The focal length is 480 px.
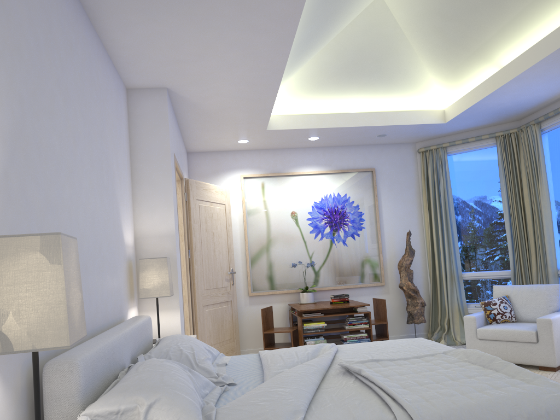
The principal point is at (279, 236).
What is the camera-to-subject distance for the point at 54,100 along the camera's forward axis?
6.57 ft

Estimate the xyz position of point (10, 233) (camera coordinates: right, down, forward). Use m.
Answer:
(-0.83, -0.01, 1.50)

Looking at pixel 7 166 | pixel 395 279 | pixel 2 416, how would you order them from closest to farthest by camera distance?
pixel 2 416 < pixel 7 166 < pixel 395 279

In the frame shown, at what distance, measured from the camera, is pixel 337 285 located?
592 cm

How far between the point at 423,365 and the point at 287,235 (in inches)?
146

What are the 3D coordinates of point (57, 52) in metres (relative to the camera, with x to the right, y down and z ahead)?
(-0.95, -0.79, 2.08)

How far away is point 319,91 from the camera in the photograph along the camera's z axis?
5.09m

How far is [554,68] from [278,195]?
10.2ft

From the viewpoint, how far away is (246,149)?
588 cm

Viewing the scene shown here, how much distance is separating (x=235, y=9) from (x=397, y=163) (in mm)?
3862

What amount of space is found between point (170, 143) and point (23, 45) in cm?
204

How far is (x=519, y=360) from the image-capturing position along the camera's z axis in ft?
14.1

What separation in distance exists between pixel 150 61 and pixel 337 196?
3.23 meters

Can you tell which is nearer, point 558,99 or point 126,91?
point 126,91

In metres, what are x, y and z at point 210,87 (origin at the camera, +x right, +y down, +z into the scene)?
(-0.55, -1.17, 3.80)

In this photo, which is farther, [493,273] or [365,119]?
[493,273]

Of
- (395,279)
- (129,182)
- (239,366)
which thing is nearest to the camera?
(239,366)

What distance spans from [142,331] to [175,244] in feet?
3.46

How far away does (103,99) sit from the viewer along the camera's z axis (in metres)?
2.90

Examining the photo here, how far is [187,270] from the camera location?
4.83 metres

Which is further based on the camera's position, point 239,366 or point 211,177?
point 211,177

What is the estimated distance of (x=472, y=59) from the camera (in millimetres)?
4520

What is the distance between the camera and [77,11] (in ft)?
8.00
